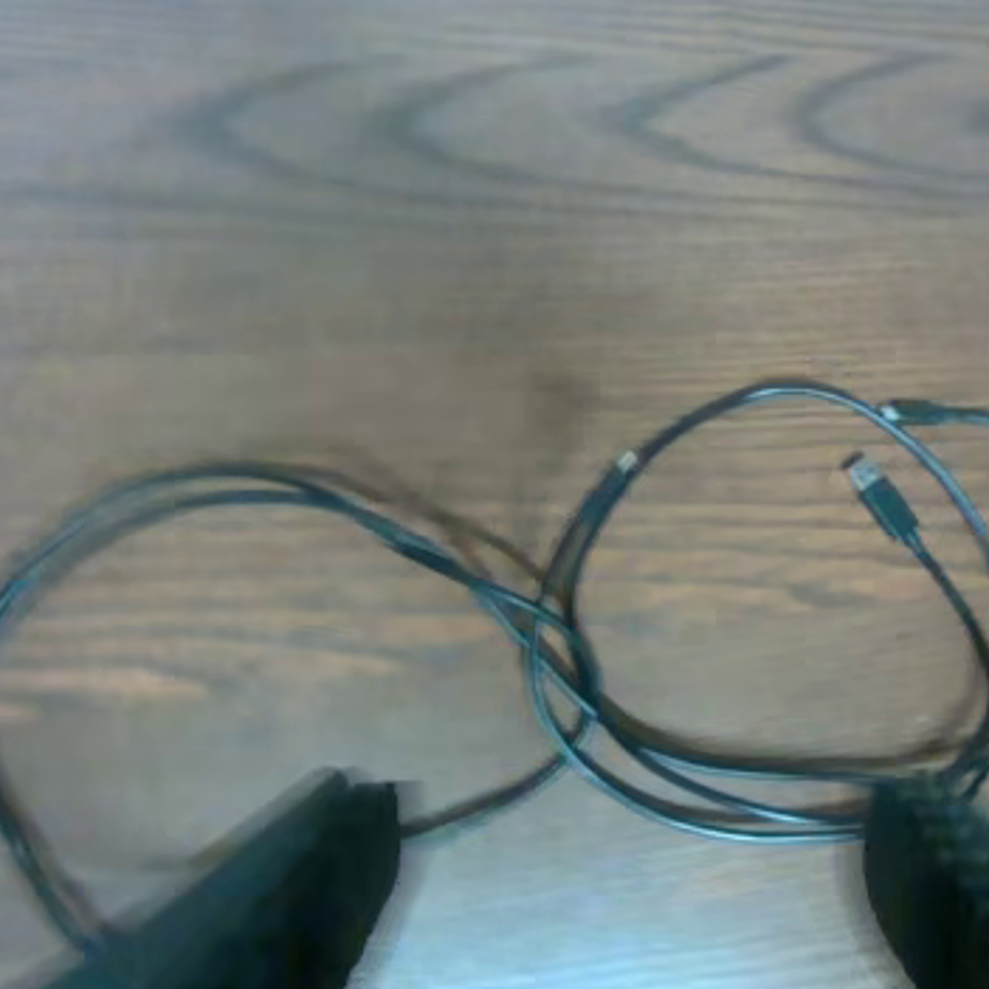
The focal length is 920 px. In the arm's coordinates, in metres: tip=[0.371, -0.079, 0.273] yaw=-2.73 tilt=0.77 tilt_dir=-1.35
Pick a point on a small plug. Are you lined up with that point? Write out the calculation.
Small plug: pixel (891, 514)
Where the gripper would land if it went straight down: (501, 793)
Error right in the image ≈ 0.169 m
Error up in the image ≈ 0.122 m
Image right, in the arm's axes = (cos(yaw), sin(yaw)) = (cos(-2.73), sin(-2.73)) = (-0.916, -0.400)
Image up, in the arm's axes = (-sin(yaw), cos(yaw)) = (0.400, -0.916)
Move = error right × image right + error up × image up = 0.169 × (-0.916, -0.400) + 0.122 × (0.400, -0.916) = (-0.106, -0.179) m
Target = tip + move = (0.371, -0.079) + (-0.106, -0.179) = (0.265, -0.258) m
Length of the move = √((-0.106)² + (-0.179)²) = 0.208 m
Lined up (within 0.02 m)? 0.208 ≥ 0.02, so no
